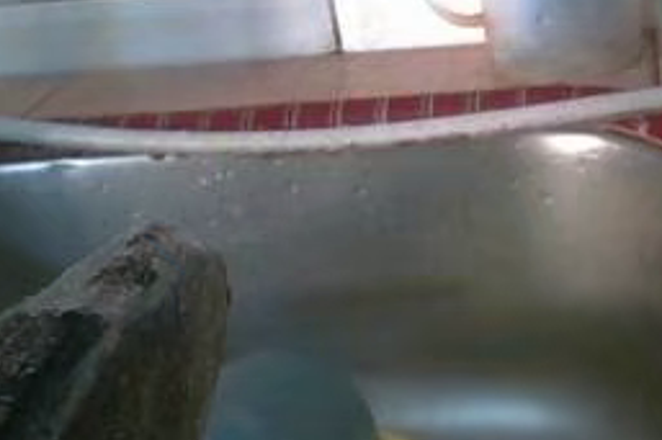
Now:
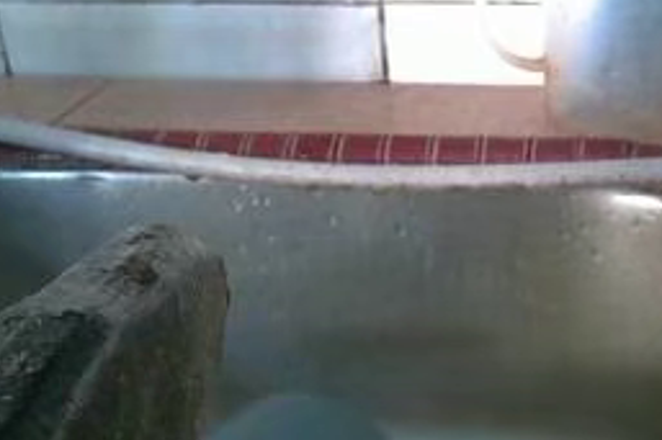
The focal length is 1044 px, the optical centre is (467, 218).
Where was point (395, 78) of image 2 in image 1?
[347, 47]
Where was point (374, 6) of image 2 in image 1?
out of view
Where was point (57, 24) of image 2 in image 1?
[22, 24]
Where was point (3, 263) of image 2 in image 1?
out of view
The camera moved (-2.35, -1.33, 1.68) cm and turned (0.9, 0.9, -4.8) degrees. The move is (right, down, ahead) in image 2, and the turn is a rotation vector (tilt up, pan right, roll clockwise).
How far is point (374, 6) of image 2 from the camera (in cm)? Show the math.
In image 1: out of view, so can't triangulate
Depth by eye ≈ 45.5 cm
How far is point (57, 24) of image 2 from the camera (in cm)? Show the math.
In image 1: (22, 24)
Lens distortion: small
Corrected for the turn = (22, 24) rotated by (-0.9, -0.9, 4.8) degrees = (21, 2)
Shift in x = 21 - 57 = -36 px
Pixels from centre = 21 - 467 = -446 px
Depth = (focal length * move right - pixels from centre * move ahead) / shift = (1044 * (-2.35) - (-446) * 1.68) / (-36) = (-2453.4 - (-749.28)) / (-36) = -1704.12 / (-36) = 47.3 cm
